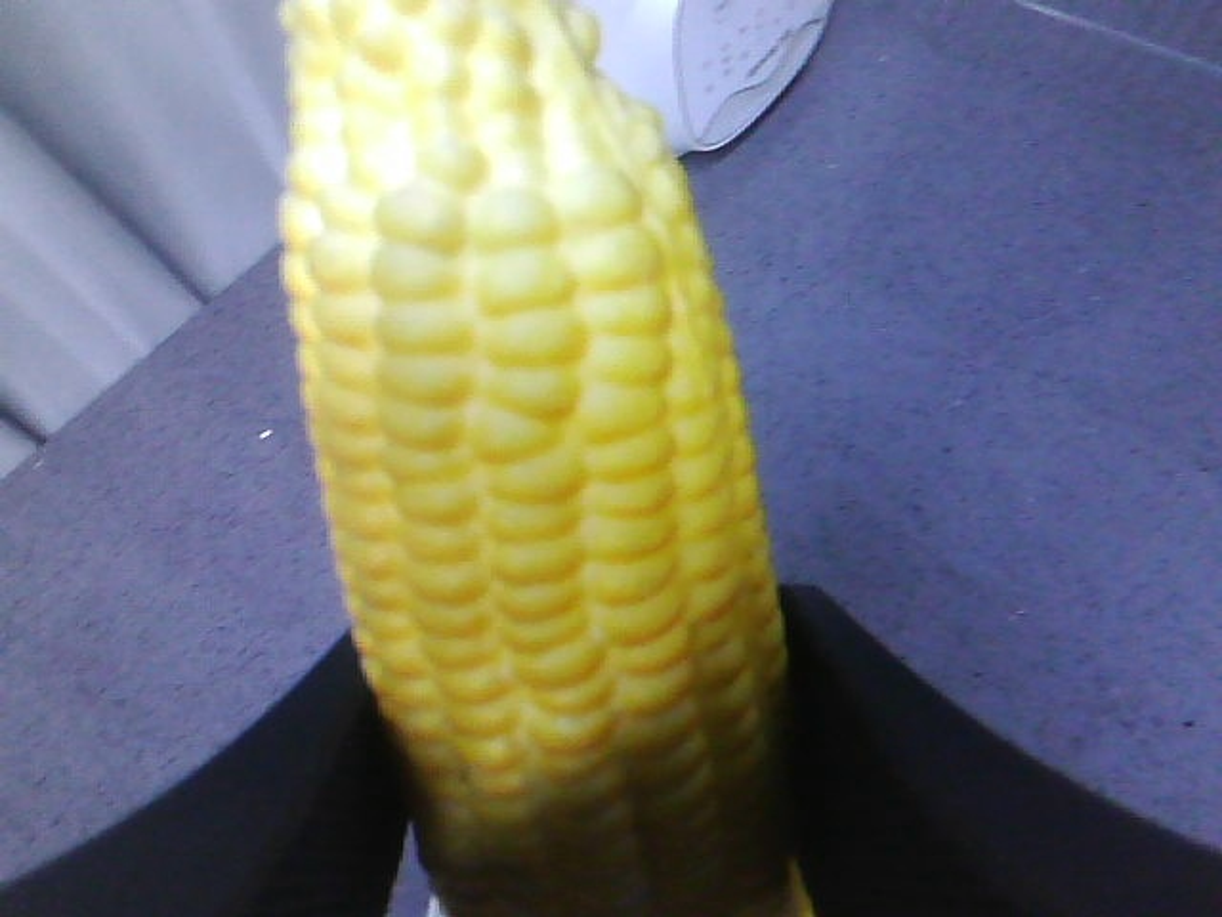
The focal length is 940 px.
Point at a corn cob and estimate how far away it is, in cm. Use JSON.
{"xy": [516, 348], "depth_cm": 7.8}
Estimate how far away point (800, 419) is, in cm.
49.1
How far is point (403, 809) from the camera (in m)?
0.10
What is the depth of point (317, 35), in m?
0.08
